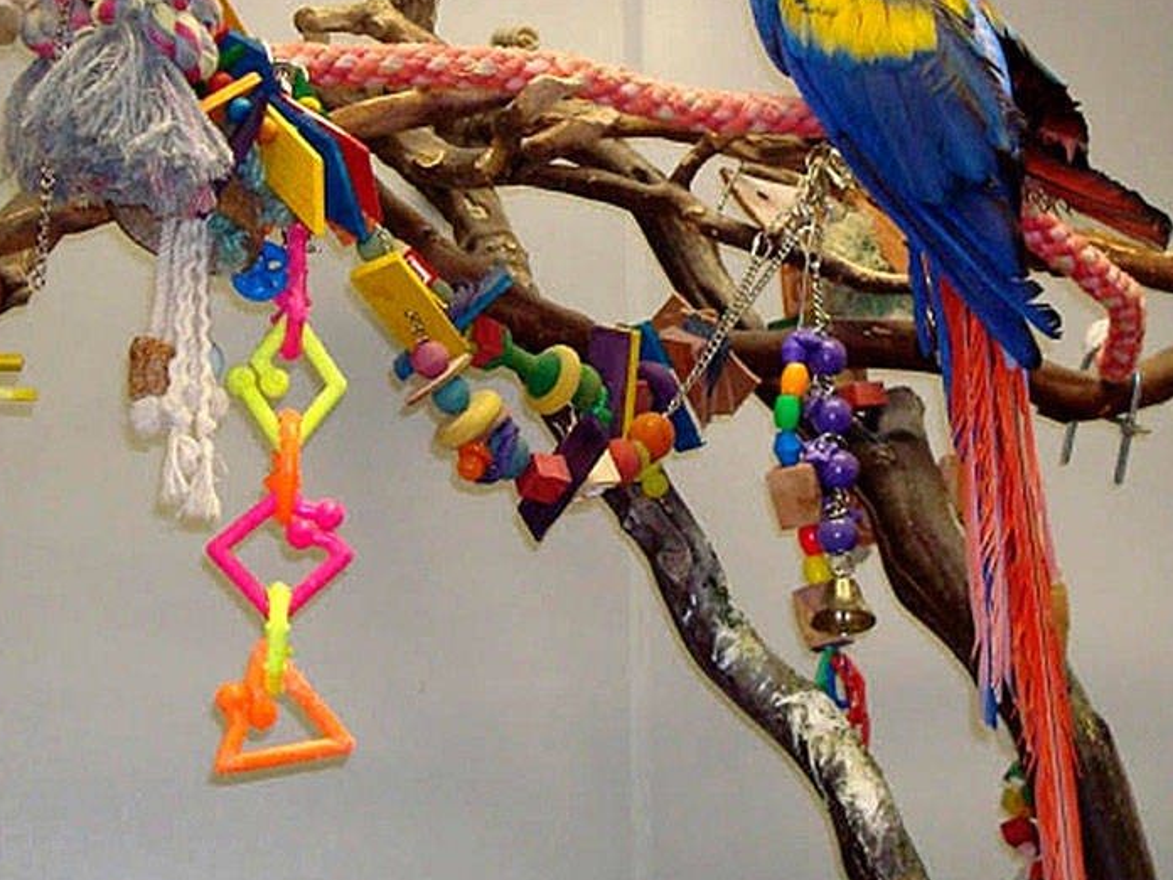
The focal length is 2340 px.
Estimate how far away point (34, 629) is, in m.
1.824
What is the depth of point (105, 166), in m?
1.250
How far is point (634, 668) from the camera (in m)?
1.922
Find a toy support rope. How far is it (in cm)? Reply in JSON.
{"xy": [695, 115], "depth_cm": 149.2}
